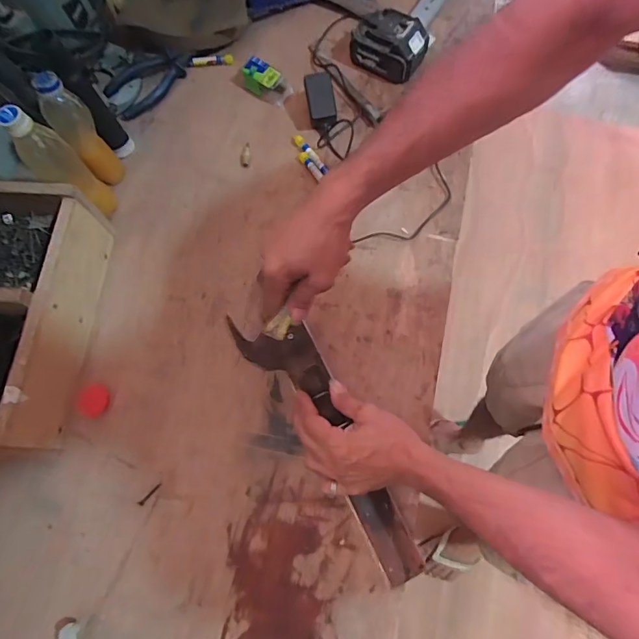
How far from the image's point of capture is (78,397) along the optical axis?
0.578m

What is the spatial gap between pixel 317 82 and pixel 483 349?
94.9 cm

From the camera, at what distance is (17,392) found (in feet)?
1.587

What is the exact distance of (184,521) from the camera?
0.528 m

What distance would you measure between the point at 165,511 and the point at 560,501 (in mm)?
435

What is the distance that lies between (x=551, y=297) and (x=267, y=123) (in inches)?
40.96

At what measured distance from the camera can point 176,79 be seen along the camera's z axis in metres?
0.734

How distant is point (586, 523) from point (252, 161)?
62.0 centimetres

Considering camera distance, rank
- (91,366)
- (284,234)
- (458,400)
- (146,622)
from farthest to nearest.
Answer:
(458,400) → (91,366) → (146,622) → (284,234)

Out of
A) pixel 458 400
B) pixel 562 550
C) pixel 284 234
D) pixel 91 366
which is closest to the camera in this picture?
pixel 562 550

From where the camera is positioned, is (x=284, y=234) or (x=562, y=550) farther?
(x=284, y=234)

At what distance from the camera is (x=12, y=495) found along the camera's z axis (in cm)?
54.1

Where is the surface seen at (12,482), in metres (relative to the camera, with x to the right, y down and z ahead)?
(-0.385, 0.204, 0.544)

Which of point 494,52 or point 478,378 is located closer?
point 494,52

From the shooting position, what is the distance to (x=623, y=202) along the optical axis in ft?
4.375

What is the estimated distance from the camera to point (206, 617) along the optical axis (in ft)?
1.640

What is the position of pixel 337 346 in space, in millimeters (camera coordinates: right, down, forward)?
(24, 36, 586)

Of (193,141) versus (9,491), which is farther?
(193,141)

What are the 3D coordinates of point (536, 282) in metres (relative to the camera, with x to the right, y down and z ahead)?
(0.677, -0.116, 1.350)

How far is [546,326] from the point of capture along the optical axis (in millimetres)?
578

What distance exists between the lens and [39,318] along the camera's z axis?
1.686ft

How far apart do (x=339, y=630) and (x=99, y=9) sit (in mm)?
905

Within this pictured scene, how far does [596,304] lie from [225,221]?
0.492 meters
